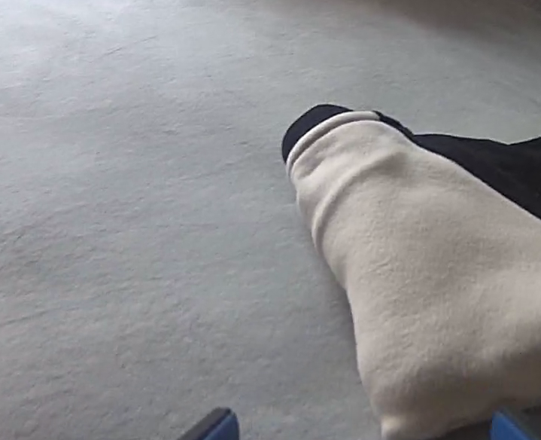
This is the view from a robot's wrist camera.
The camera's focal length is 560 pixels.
(1) Roughly how much farther back than the garment near (469, 282) is the bed near (33, 175)?
Solution: by 0.108 metres
(2) How much further from the camera does point (375, 16) appear to be than point (7, 130)?
Solution: About 0.135 metres.
(3) Need depth of point (134, 304) from the camera.
Solution: Depth: 0.258 metres.
